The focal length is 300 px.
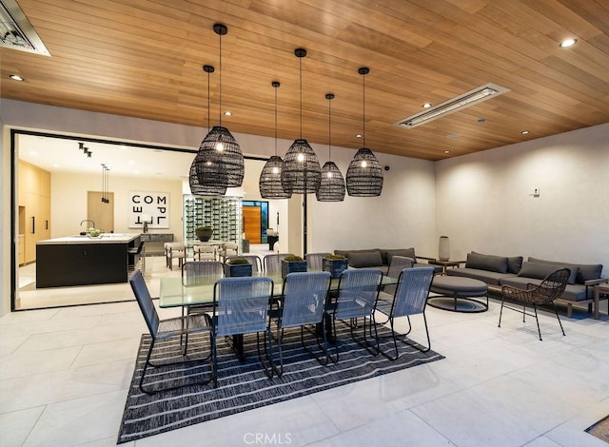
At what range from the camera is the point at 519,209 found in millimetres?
5711

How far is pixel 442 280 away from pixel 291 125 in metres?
3.51

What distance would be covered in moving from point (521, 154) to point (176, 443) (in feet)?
22.3

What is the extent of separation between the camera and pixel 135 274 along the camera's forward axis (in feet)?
8.09

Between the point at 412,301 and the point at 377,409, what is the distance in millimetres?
1194

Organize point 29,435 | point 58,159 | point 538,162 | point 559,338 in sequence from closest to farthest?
point 29,435, point 559,338, point 538,162, point 58,159

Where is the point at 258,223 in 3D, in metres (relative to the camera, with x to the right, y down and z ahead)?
(-2.52, 0.03, 16.25)

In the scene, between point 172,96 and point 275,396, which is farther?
point 172,96

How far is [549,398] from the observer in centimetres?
234

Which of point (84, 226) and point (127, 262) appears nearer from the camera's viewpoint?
point (127, 262)

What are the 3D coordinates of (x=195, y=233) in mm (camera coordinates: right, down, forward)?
(-3498, 321, 9547)

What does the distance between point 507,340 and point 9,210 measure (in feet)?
21.9

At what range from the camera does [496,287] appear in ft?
16.3

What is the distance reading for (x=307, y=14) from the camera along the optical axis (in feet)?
7.22

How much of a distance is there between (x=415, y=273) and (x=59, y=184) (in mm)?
11549

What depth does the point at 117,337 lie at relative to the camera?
345 centimetres

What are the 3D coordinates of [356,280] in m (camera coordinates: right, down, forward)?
(0.50, 0.55, 2.86)

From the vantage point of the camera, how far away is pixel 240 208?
11391 mm

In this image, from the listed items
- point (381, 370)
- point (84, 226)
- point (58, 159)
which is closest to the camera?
point (381, 370)

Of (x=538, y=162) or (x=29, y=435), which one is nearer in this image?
(x=29, y=435)

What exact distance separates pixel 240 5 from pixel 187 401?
2948mm

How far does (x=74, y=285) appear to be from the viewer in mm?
5832

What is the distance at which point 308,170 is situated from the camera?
10.5 feet
